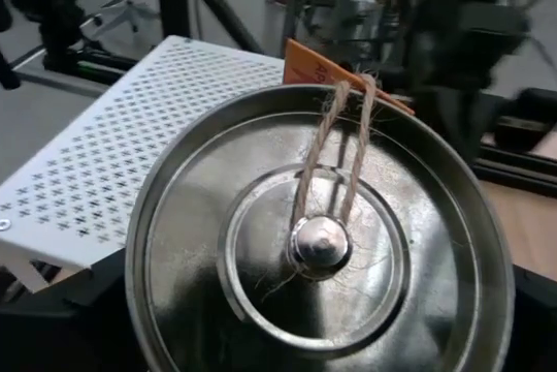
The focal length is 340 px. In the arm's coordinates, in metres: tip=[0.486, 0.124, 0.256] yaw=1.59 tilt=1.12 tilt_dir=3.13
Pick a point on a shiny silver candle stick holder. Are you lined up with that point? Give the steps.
Shiny silver candle stick holder: at (318, 243)
Spot straight below the gripper: (297, 241)
Gap right in the picture ≈ -0.001 m
Gap up in the picture ≈ -0.022 m
Picture right, in the arm's axes = (cos(yaw), sin(yaw)) = (cos(1.59), sin(1.59)) = (-0.019, 1.000)
Picture up, in the arm's axes = (-sin(yaw), cos(yaw)) = (-1.000, -0.019)
Move = gap right × picture right + gap up × picture up = -0.001 × (-0.019, 1.000) + (-0.022) × (-1.000, -0.019) = (0.022, -0.001) m
Target = tip + move = (0.486, 0.124) + (0.022, -0.001) = (0.508, 0.123) m
Distance to move = √(0.022² + (-0.001)²) = 0.022 m
Lined up (within 0.02 m)? 0.022 ≥ 0.02, so no
